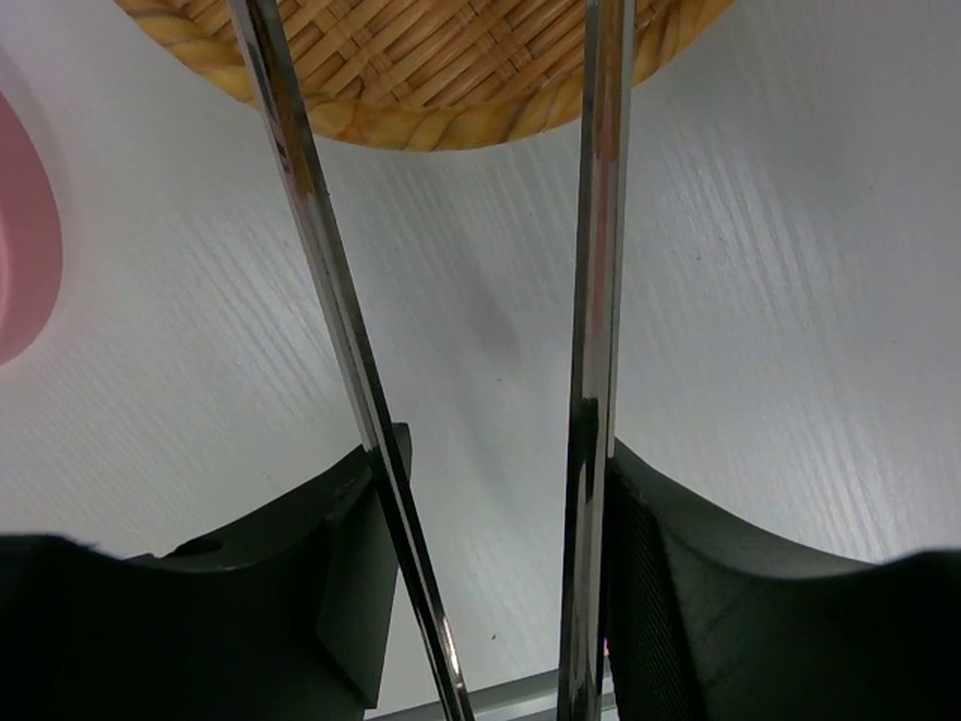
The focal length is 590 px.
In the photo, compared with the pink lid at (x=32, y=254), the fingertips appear lower.
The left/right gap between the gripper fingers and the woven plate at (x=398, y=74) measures 23 millimetres left.
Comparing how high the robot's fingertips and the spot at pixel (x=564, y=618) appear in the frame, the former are higher.
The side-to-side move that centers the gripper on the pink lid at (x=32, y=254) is 131 millimetres left.
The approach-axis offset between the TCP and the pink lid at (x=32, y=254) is 46 millimetres.
